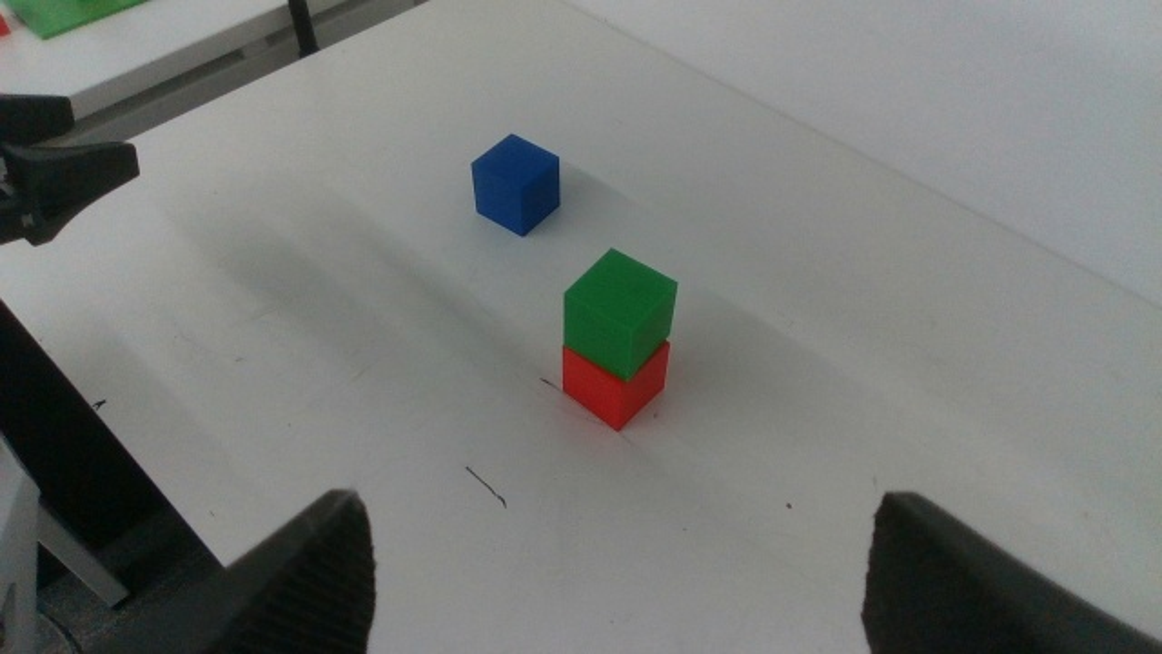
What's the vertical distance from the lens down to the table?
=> 45.7 centimetres
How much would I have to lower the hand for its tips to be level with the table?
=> 34.5 centimetres
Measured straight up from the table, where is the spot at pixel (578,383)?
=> 2.0 centimetres
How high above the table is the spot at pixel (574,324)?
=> 7.6 centimetres
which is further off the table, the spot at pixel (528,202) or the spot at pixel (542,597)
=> the spot at pixel (528,202)
